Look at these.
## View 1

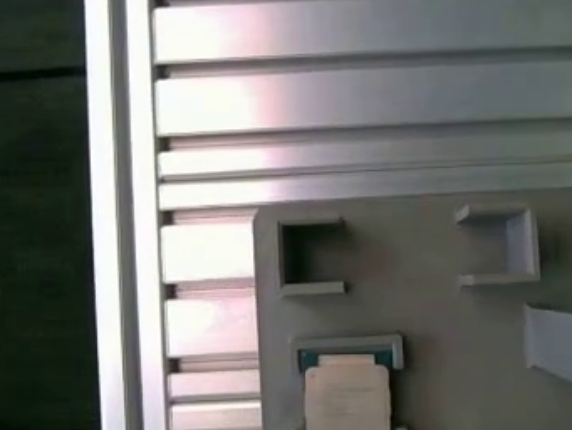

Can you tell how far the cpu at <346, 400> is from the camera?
33.0 centimeters
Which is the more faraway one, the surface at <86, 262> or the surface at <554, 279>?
the surface at <86, 262>
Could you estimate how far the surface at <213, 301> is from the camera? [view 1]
36.5 centimeters
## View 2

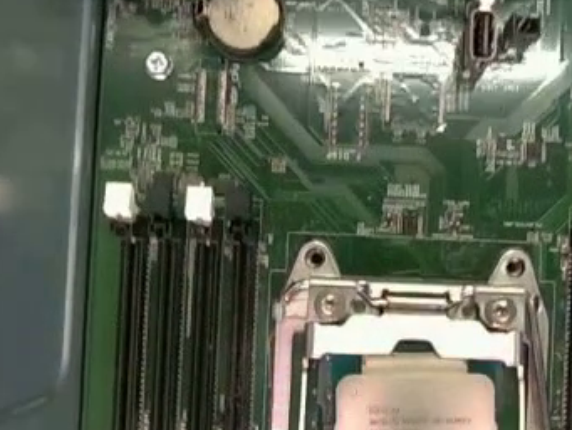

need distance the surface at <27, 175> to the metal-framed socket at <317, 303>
7.7 centimeters
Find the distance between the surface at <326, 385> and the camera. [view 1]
33.2 centimeters
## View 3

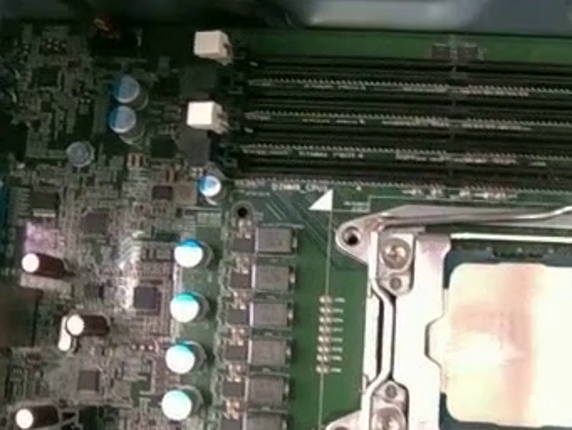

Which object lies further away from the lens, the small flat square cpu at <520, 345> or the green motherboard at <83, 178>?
the green motherboard
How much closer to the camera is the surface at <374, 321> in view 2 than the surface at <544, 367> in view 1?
13.8 centimeters
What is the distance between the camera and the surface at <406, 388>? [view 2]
17.3 centimeters
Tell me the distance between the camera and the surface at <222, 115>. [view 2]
19.2 centimeters
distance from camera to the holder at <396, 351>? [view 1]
33.2 centimeters
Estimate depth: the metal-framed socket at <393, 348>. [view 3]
17.9 centimeters
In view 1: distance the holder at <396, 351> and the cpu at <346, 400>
3.5 centimeters
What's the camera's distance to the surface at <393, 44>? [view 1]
36.6 centimeters
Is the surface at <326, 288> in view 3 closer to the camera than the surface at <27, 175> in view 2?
no
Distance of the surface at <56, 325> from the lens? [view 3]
19.7 centimeters
